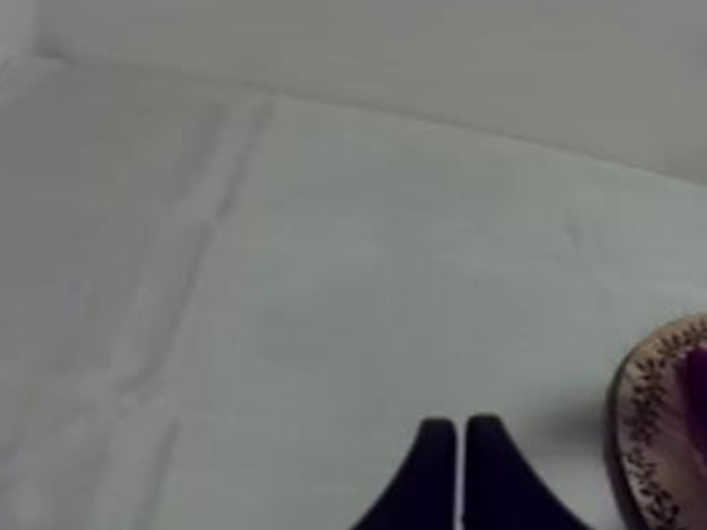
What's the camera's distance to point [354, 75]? 65.7cm
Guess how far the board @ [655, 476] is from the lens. 34.3cm
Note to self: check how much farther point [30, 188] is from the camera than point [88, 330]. 9.7cm
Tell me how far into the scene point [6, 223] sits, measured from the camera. 44.4cm
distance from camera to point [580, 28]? 62.2cm
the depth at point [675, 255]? 55.7cm
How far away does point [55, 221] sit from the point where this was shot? 45.3cm
